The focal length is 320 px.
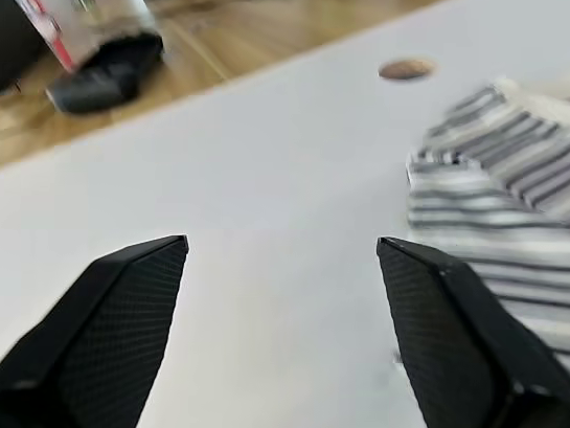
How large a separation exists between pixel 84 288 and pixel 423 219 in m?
0.155

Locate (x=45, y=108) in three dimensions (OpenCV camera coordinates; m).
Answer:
(-0.313, -0.137, 0.428)

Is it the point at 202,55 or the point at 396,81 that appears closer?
the point at 396,81

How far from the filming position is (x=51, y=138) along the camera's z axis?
35.5 centimetres

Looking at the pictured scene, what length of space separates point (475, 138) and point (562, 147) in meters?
0.046

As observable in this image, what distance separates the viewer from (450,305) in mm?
59

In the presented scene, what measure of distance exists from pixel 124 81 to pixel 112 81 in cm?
1.4

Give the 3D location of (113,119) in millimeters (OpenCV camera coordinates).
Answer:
(-185, -101, 353)

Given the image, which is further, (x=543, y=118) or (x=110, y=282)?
(x=543, y=118)

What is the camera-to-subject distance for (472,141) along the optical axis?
0.675ft

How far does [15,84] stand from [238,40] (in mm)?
390

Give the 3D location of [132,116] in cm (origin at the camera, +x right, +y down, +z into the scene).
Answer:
(-16.3, -10.3, 34.8)

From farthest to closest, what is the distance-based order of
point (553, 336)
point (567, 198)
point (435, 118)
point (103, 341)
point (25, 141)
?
point (25, 141), point (435, 118), point (567, 198), point (553, 336), point (103, 341)

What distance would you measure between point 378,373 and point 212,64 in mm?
414

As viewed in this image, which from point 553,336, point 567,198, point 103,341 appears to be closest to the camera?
point 103,341

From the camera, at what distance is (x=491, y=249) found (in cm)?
14.7

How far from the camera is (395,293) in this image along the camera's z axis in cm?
8.8

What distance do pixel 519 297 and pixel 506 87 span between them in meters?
0.181

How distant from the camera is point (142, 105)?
368 millimetres

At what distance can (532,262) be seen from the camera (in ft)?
0.454

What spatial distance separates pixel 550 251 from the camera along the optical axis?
0.458 ft

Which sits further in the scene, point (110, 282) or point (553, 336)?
point (553, 336)

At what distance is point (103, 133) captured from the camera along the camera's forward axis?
0.334 metres
